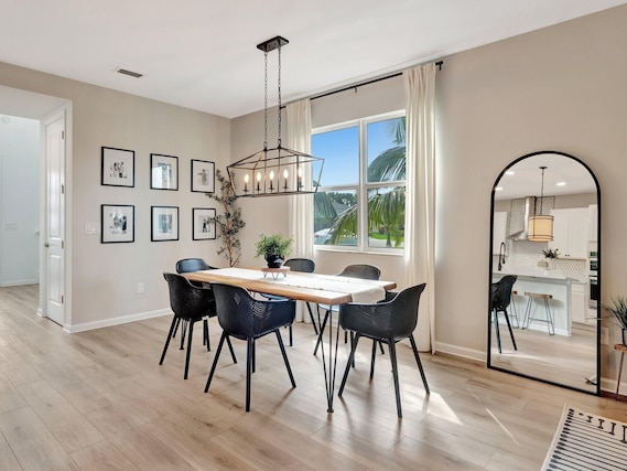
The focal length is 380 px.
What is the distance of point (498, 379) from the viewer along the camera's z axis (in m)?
3.14

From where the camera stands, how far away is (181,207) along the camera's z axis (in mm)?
5418

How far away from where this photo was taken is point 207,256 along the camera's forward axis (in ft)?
18.9

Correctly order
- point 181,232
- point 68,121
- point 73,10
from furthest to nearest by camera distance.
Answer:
1. point 181,232
2. point 68,121
3. point 73,10

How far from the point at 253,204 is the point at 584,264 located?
4089mm

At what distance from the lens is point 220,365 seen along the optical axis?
11.1 feet

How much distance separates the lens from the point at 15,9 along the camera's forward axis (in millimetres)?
2882

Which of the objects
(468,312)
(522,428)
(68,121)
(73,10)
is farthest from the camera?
(68,121)

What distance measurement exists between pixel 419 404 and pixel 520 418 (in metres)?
0.64

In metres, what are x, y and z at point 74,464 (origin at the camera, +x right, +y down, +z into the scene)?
(-1.27, 1.22, 1.99)

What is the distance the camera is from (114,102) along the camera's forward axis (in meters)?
4.67

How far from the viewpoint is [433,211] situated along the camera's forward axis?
3725 mm

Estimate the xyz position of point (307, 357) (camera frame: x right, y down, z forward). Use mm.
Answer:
(-55, 1159, 3585)

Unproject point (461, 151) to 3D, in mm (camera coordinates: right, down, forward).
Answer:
(1404, -798, 3630)

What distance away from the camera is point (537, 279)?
10.6 ft

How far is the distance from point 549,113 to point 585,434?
239 centimetres

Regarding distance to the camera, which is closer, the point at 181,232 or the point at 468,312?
the point at 468,312

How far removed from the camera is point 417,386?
2969 millimetres

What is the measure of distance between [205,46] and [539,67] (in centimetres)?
294

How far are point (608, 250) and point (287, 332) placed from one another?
3.14 m

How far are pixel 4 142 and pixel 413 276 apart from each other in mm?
8052

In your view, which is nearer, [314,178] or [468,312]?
[468,312]

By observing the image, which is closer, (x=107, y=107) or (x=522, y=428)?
(x=522, y=428)
